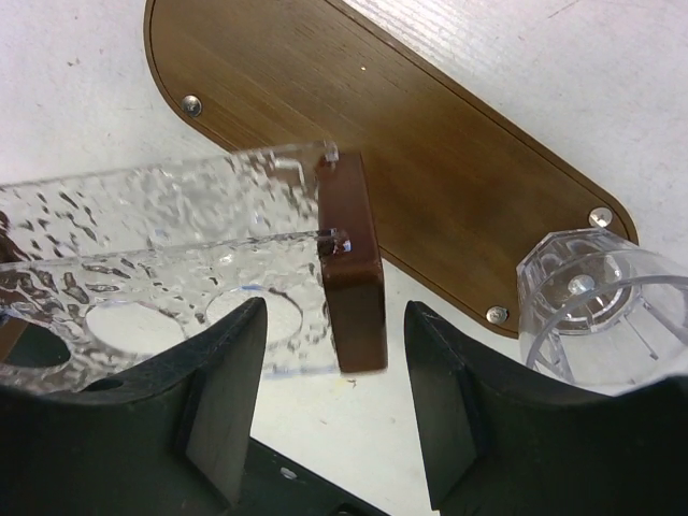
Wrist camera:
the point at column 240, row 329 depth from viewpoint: 11.2 cm
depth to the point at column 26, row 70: 28.0 cm
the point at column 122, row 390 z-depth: 6.9 cm
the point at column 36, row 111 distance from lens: 28.9 cm
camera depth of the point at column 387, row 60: 21.4 cm
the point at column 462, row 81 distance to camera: 23.4 cm
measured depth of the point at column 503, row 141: 21.8 cm
